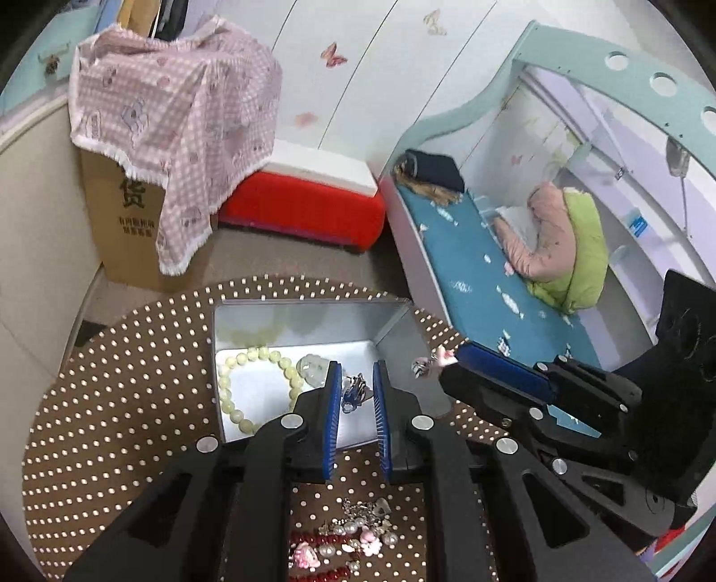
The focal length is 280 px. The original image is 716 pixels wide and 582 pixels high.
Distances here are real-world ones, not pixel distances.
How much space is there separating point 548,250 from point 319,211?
1.10 m

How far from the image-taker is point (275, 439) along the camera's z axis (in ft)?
0.23

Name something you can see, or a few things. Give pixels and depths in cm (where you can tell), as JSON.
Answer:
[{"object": "pink checked cloth", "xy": [179, 126], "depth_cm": 43.2}, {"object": "red stool", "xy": [304, 211], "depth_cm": 118.5}, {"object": "pale green bead bracelet", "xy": [251, 358]}, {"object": "pale jade pendant", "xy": [311, 370], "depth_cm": 21.1}, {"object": "dotted brown table", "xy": [134, 403], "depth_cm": 14.0}, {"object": "open silver tin", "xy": [291, 323], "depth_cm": 18.8}]

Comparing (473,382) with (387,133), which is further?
(387,133)

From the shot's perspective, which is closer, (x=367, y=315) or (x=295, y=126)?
(x=367, y=315)

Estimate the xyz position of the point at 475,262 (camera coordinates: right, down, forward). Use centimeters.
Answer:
(48.8, -15.8, 108.9)

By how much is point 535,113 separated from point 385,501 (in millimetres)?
1871

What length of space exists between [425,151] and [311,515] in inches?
62.21

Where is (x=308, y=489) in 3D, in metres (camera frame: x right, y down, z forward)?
(-0.035, 0.133, 0.159)

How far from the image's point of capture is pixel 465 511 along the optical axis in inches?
1.78

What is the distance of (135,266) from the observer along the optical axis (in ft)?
2.54

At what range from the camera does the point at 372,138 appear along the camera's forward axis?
127.6cm

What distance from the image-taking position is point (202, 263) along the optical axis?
1.01 metres

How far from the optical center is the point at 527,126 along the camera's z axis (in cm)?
118.8

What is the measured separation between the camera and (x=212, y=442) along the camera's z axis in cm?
6.6

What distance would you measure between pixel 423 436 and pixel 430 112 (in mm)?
1523

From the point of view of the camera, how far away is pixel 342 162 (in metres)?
1.26

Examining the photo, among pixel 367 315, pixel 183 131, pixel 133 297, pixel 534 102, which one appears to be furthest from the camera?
pixel 534 102
